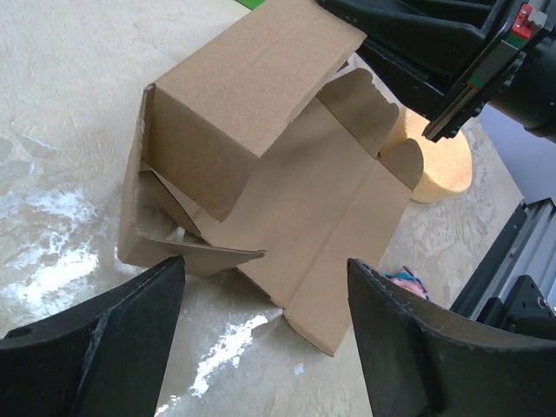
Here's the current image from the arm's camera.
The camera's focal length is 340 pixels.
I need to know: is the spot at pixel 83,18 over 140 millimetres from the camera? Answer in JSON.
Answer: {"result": true}
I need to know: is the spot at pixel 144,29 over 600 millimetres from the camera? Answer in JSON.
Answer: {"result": false}
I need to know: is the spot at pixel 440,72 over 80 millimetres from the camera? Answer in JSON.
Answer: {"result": true}
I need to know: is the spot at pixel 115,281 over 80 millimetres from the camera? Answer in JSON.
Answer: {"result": true}
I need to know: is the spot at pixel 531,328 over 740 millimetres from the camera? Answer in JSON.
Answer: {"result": false}
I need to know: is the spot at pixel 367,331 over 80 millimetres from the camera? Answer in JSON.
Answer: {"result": true}
